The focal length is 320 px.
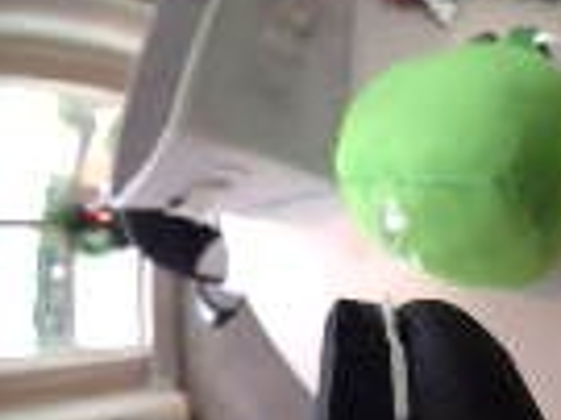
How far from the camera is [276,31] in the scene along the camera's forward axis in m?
0.246

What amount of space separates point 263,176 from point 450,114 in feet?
0.580

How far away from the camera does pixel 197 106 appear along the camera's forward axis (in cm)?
20.0

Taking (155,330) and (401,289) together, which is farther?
(155,330)

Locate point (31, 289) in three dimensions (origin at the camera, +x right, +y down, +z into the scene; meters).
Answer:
(-2.067, 0.535, 2.233)

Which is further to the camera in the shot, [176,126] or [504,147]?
[176,126]

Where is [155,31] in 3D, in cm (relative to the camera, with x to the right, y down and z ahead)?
(-16.0, -23.4, 38.7)

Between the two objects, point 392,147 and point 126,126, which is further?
point 126,126

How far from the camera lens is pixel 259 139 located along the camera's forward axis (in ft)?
0.746

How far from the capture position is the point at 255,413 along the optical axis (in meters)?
1.566

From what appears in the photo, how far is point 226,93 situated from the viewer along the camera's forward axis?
21.4 centimetres

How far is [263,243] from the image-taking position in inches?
14.92

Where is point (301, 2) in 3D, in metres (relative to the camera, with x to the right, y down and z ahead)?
(0.014, -0.186, 0.267)

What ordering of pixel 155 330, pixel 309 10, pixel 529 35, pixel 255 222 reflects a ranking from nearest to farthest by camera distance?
pixel 529 35 < pixel 309 10 < pixel 255 222 < pixel 155 330

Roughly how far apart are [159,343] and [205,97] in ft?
8.539

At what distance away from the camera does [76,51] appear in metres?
2.298

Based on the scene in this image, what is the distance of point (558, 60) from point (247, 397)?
193.5 cm

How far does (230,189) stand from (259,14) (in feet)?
0.480

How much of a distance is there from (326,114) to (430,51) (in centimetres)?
10.2

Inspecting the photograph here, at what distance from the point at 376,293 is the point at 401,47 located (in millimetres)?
218

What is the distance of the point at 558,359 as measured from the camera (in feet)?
0.425

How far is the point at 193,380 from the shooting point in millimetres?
2202

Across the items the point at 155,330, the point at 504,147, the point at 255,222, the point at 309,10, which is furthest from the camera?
the point at 155,330
